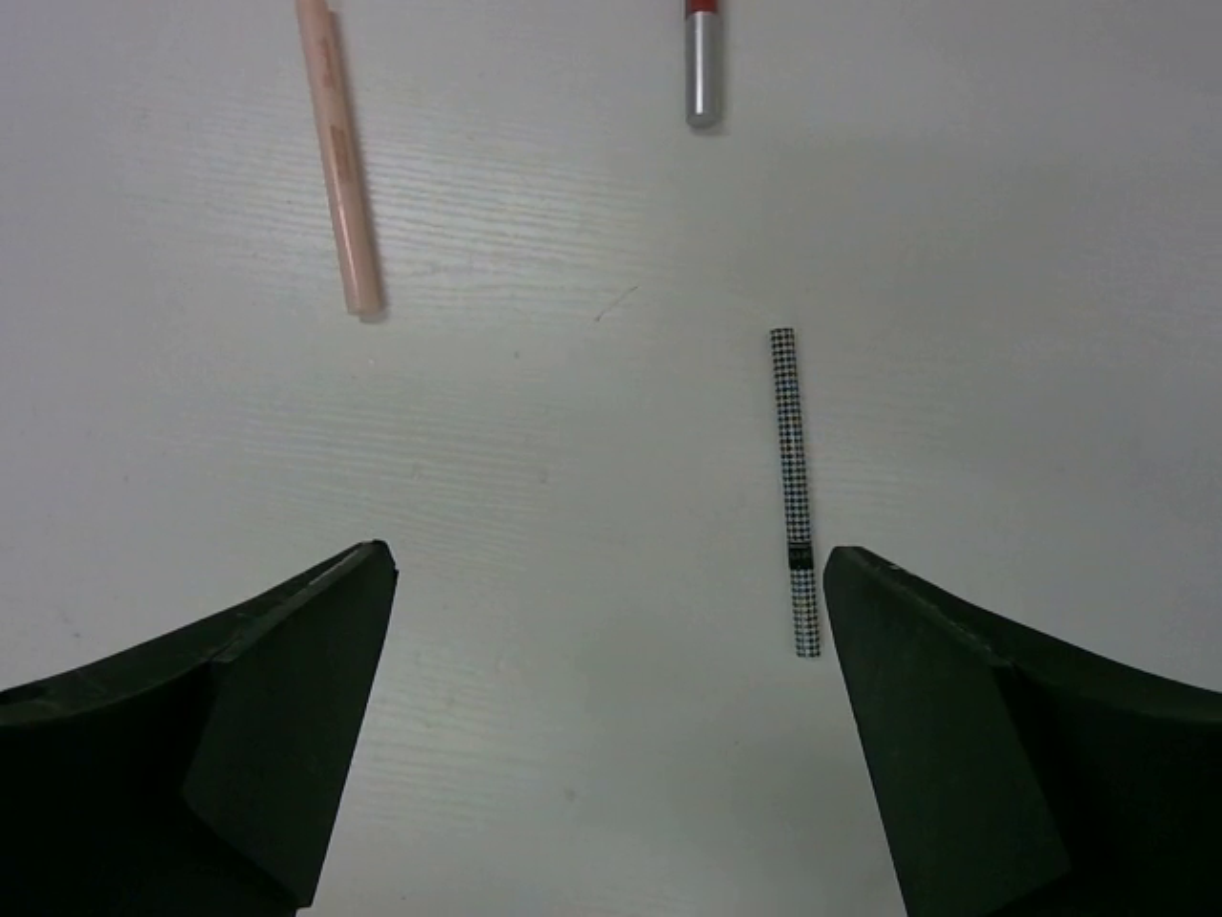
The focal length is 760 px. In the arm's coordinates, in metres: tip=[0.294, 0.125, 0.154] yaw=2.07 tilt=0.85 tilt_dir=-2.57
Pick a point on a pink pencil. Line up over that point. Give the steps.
Pink pencil: at (325, 67)
Going straight down, the gripper lands at: (639, 502)
Error right in the image ≈ -0.125 m
Error up in the image ≈ 0.175 m
Image right, in the arm's axes = (cos(yaw), sin(yaw)) = (cos(2.07), sin(2.07)) = (-0.479, 0.878)
Image up, in the arm's axes = (-sin(yaw), cos(yaw)) = (-0.878, -0.479)
Move = error right × image right + error up × image up = -0.125 × (-0.479, 0.878) + 0.175 × (-0.878, -0.479) = (-0.094, -0.194) m
New position = tip + move = (0.294, 0.125) + (-0.094, -0.194) = (0.200, -0.069) m
Distance to move = √((-0.094)² + (-0.194)²) = 0.216 m
Lined up before moving (within 0.02 m)? 0.216 ≥ 0.02, so no
